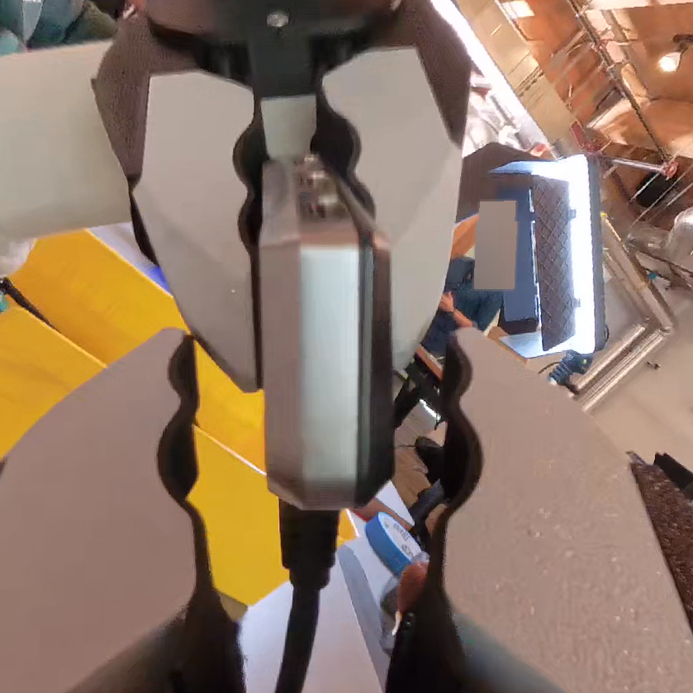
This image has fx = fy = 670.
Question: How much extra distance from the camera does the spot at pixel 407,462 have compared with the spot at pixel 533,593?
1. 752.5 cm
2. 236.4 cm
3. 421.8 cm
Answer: 3. 421.8 cm

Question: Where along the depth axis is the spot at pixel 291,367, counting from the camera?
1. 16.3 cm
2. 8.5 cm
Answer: 2. 8.5 cm

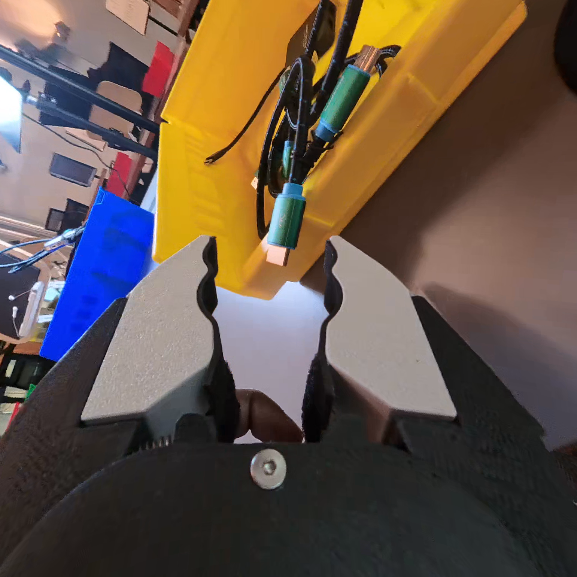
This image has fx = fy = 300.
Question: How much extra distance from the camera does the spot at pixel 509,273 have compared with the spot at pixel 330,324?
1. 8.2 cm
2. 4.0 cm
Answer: 2. 4.0 cm

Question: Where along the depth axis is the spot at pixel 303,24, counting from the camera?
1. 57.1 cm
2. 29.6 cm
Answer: 2. 29.6 cm

